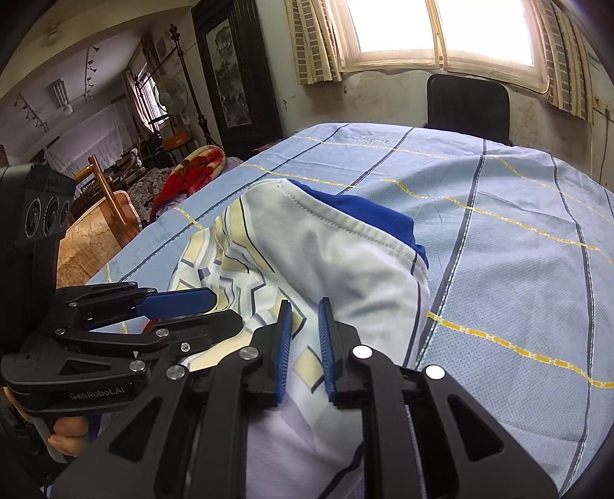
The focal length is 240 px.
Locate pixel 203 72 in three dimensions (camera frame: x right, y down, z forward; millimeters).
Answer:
(-823, -1463, 1384)

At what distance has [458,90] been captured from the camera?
73.6cm

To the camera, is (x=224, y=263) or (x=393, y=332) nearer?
(x=393, y=332)

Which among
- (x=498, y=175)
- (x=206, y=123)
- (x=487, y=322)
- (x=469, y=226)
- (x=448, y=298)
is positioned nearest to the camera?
(x=487, y=322)

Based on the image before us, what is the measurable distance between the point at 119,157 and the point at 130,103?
0.931 m

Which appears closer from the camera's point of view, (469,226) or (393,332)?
(393,332)

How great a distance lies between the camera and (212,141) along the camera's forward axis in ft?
6.315

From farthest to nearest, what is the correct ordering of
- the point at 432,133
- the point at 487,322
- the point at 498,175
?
the point at 432,133 → the point at 498,175 → the point at 487,322

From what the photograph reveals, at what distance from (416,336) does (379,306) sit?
26 mm

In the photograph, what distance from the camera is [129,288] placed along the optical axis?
0.138 metres

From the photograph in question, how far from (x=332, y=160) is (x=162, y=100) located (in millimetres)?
2339

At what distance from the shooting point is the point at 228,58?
1186 millimetres

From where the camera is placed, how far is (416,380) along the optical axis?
67mm

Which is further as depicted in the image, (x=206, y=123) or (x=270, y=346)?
(x=206, y=123)

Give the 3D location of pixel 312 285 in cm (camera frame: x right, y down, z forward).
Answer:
(0.4, 1.8, 12.5)

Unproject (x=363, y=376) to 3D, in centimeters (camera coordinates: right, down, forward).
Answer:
(2.0, 4.2, 7.0)

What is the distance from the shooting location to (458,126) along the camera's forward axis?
2.735 feet

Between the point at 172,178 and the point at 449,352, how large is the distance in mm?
1479

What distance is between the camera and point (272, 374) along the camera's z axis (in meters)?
0.072

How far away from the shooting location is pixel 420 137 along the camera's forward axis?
38.9 cm

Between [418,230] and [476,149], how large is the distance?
28.5 cm

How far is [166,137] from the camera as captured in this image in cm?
252.0

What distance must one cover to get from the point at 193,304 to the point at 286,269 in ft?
0.253
